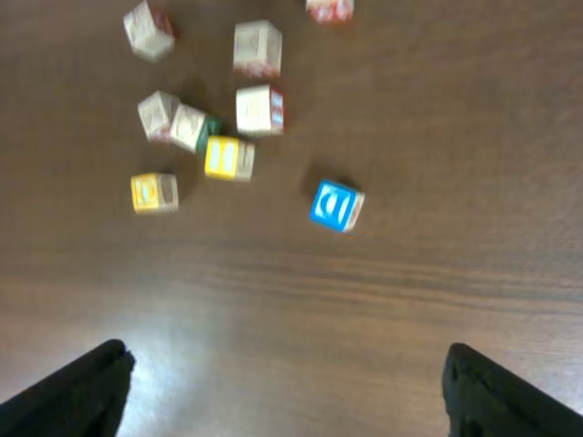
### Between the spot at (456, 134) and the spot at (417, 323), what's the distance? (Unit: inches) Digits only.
5.8

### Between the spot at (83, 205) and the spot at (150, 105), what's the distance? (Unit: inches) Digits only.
6.3

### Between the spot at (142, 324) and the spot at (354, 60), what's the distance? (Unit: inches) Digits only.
13.1

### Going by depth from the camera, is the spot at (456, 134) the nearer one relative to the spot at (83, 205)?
Yep

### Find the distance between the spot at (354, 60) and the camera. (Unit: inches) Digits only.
12.5

